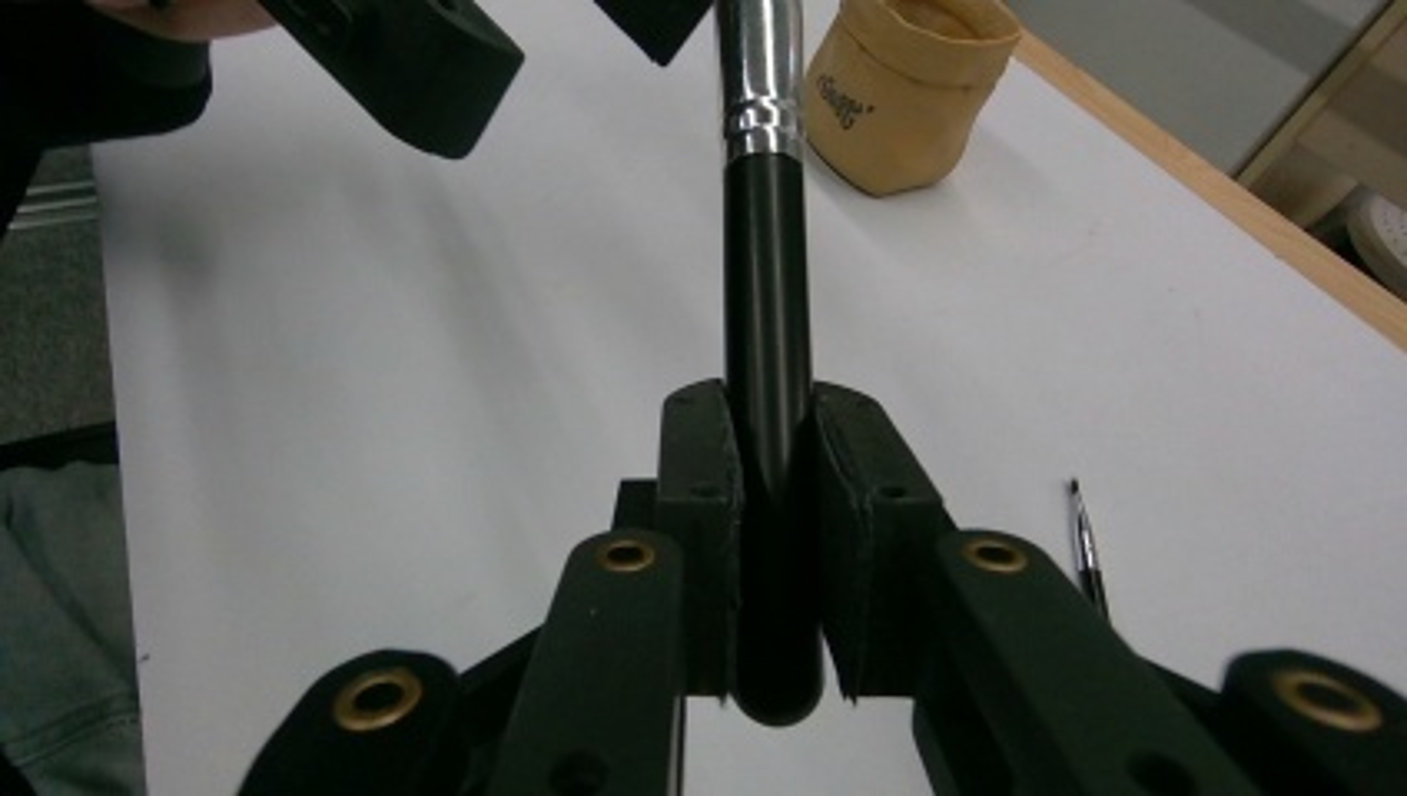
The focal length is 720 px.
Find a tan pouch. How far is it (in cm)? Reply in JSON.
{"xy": [910, 58], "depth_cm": 29.4}
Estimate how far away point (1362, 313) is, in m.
0.395
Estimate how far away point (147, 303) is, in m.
0.233
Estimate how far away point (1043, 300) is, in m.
0.318
